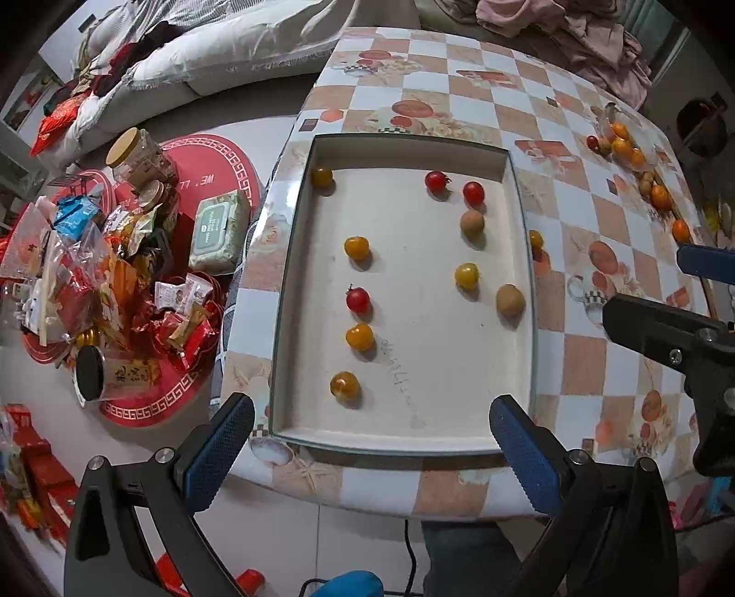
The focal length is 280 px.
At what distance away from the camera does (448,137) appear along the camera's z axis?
0.28m

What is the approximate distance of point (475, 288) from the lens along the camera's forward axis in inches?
9.62

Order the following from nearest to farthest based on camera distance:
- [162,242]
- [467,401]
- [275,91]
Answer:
[467,401], [162,242], [275,91]

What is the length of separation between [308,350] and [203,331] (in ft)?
0.88

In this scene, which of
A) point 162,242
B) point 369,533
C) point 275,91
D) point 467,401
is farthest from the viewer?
point 275,91

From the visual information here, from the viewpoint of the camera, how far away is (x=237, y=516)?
712 mm

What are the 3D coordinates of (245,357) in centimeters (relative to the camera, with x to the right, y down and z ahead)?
(-11.8, 4.1, 24.7)

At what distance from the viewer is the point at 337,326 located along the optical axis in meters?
0.24

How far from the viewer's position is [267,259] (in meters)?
0.26

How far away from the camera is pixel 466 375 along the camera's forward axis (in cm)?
23.0

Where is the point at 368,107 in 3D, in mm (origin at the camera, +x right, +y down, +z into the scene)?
(-2, -267, 297)

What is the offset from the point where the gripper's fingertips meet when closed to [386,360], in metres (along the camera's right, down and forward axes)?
(0.013, 0.004, 0.105)

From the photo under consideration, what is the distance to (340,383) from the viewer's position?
8.46 inches

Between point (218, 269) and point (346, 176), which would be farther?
point (218, 269)

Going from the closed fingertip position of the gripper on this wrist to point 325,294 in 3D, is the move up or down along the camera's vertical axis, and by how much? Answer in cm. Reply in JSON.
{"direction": "up", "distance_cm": 5.2}

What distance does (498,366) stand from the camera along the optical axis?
231 mm

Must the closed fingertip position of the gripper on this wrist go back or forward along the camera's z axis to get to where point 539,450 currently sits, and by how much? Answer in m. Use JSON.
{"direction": "back", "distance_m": 0.062}

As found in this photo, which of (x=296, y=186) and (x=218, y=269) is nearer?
(x=296, y=186)

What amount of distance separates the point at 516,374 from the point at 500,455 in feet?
0.25

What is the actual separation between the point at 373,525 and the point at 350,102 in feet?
3.33

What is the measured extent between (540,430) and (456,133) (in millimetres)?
333

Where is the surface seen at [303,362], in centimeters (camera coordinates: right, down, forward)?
(-5.8, 4.3, 24.0)

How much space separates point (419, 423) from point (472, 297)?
0.12 meters

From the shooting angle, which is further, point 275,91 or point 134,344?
point 275,91

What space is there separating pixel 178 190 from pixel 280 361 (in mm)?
601

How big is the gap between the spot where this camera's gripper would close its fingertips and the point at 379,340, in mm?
109

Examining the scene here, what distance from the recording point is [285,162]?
28.6 centimetres
